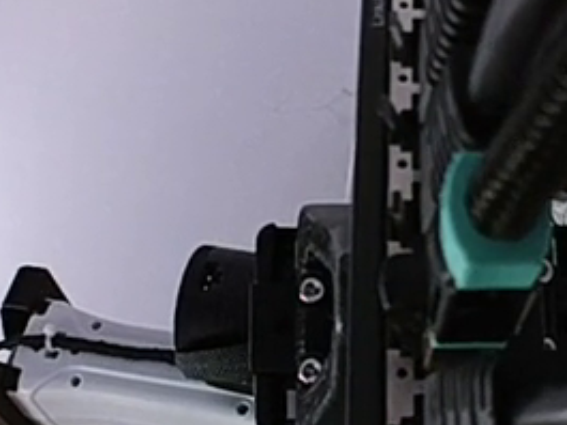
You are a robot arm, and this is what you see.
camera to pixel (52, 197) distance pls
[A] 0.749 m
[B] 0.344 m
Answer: [A] 0.749 m
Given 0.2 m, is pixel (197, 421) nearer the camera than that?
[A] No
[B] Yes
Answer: [A] No
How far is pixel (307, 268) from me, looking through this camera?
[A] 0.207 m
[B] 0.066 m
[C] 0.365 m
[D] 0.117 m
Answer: [A] 0.207 m
